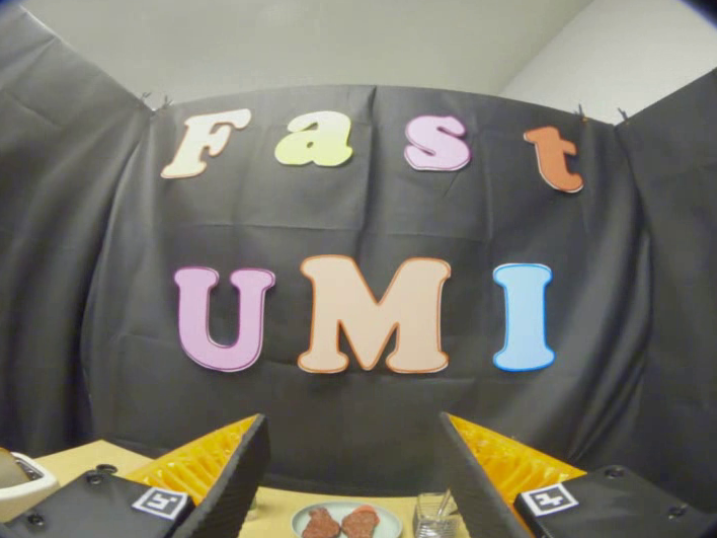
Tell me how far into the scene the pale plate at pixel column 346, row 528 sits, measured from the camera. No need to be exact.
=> 16 in
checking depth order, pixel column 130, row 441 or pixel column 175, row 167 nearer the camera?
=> pixel column 130, row 441
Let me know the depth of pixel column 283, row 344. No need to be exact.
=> 29 in
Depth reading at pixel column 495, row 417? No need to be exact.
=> 26 in
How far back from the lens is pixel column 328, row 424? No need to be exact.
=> 27 in
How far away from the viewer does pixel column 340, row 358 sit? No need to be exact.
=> 28 in
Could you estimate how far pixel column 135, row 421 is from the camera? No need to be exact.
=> 27 in
